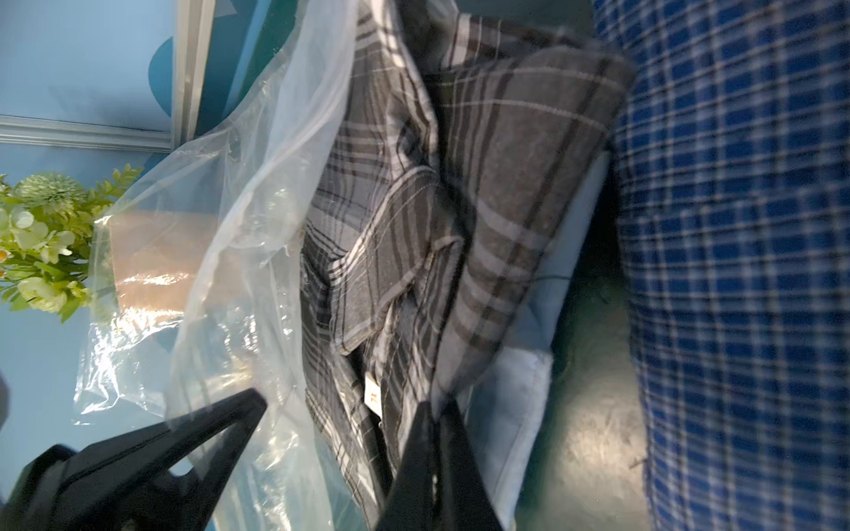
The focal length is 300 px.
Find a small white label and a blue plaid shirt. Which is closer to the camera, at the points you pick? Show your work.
Small white label: at (373, 390), depth: about 16.5 cm
Blue plaid shirt: at (733, 133), depth: about 6.8 cm
Comparison: 6.8 < 16.5
Closer: blue plaid shirt
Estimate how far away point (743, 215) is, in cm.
6.7
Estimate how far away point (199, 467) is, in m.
0.16
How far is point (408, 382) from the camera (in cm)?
11.9
